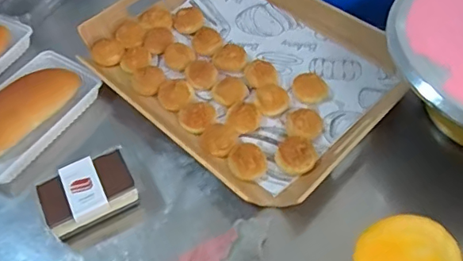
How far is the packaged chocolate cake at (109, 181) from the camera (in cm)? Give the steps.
Edge pixels: (43, 214), (129, 171)
True size ≈ 11.5 cm
Apparent size = sqrt((129 - 43)^2 + (214 - 171)^2) = 96 px
Focal length ≈ 500 px
Depth = focal length * true size / apparent size = 500 * 11.5 / 96 = 59.9 cm
